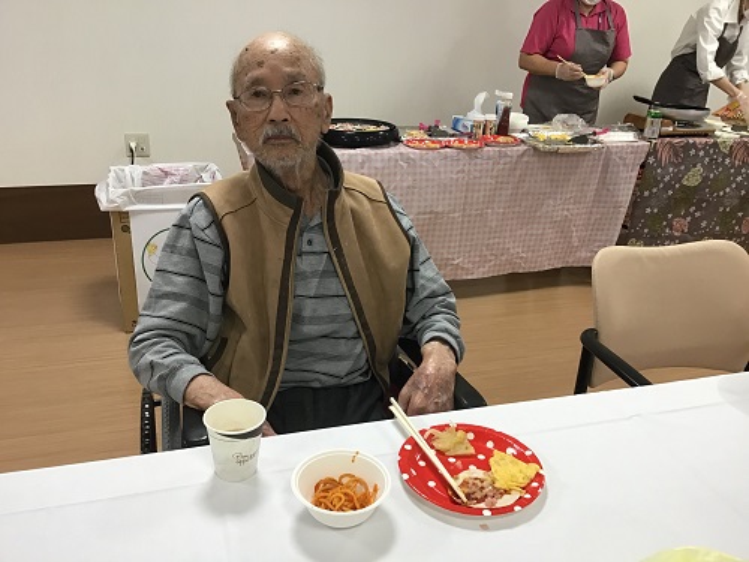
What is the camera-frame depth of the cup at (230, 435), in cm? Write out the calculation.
Opposite edges: (234, 399), (234, 481)
True size across the view: about 10.1 cm
Size in the image = 481 - 399 = 82 px
Focal length: about 670 px
Depth = focal length * true size / size in the image = 670 * 10.1 / 82 = 82.5 cm
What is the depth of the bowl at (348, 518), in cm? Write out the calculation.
Opposite edges: (290, 488), (390, 488)
True size across the view: about 11.4 cm
Size in the image = 390 - 290 = 100 px
Depth = focal length * true size / size in the image = 670 * 11.4 / 100 = 76.4 cm
